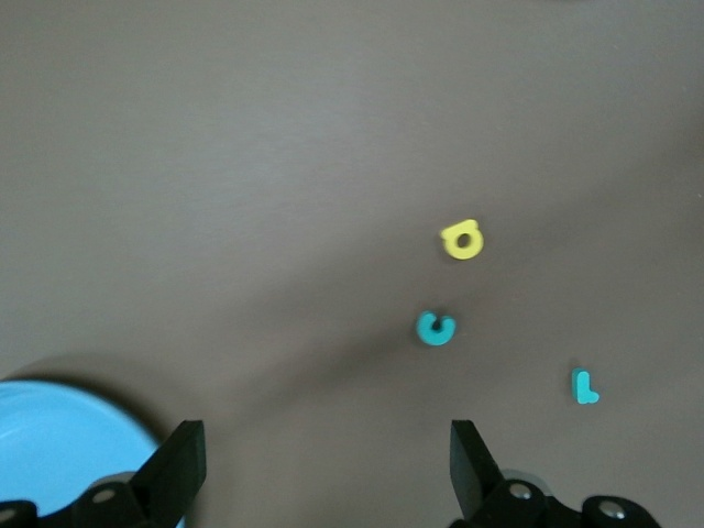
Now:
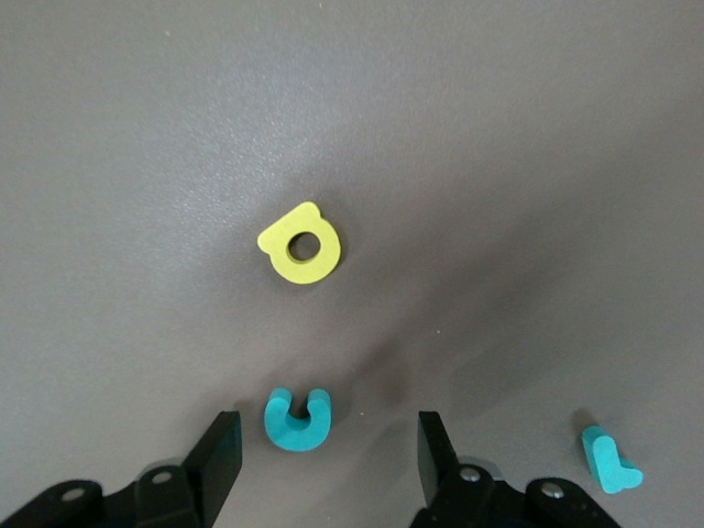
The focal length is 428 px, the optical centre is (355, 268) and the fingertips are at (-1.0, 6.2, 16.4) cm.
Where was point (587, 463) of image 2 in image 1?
[572, 387]
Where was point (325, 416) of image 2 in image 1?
[450, 329]
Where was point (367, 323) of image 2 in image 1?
[484, 286]
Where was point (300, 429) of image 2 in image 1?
[436, 333]
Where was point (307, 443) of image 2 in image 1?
[439, 341]
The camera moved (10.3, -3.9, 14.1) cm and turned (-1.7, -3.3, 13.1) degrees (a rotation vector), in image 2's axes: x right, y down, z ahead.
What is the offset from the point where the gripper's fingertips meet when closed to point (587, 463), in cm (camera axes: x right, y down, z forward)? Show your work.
Match in image 1: (572, 387)
Lens distortion: small
With the camera's turn undone = (572, 387) rotated by (1.7, 3.3, -13.1) degrees = (623, 321)
Disparity in y = 321 - 463 = -142 px
Pixels from centre = 321 - 268 = 53 px
Depth = (focal length * move down - pixels from centre * move ahead) / disparity = (428 * (-3.9) - 53 * 14.1) / (-142) = (-1669.2 - 747.3) / (-142) = -2416.5 / (-142) = 17.0 cm
Right of the camera ≈ 9.4 cm
Down from the camera ≈ 7.8 cm
Offset = (right, down, depth) - fingertips = (9.4, 7.8, 17.0) - (-1.0, 6.2, 16.4) = (10.4, 1.6, 0.6) cm
Would closing now pinch that exact spot? no
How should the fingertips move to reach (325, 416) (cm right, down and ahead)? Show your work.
Match in image 1: (450, 329)
Lens distortion: small
With the camera's turn undone = (450, 329) rotated by (1.7, 3.3, -13.1) degrees = (486, 291)
Disparity in x = 486 - 325 = 161 px
Pixels from centre = 486 - 355 = 131 px
Depth = (focal length * move right - pixels from centre * move ahead) / disparity = (428 * 10.3 - 131 * 14.1) / 161 = (4408.4 - 1847.1) / 161 = 2561.3 / 161 = 15.9 cm
Right of the camera = (x - centre x) * depth / focal length = (325 - 355) * 15.9 / 428 = -1.1 cm
Down from the camera = (y - centre y) * depth / focal length = (416 - 268) * 15.9 / 428 = 5.5 cm
Offset = (right, down, depth) - fingertips = (-1.1, 5.5, 15.9) - (-1.0, 6.2, 16.4) = (-0.1, -0.7, -0.5) cm
Would closing now pinch that exact spot? yes
